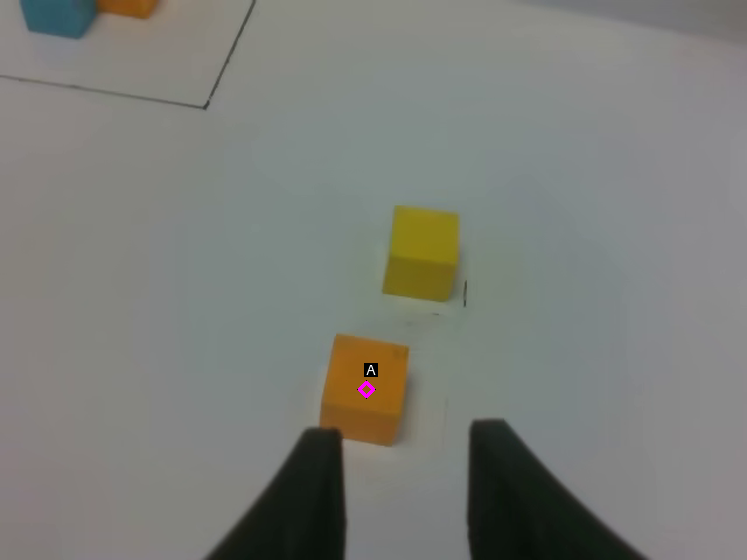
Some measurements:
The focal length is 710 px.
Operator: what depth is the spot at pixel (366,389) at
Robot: 35 cm
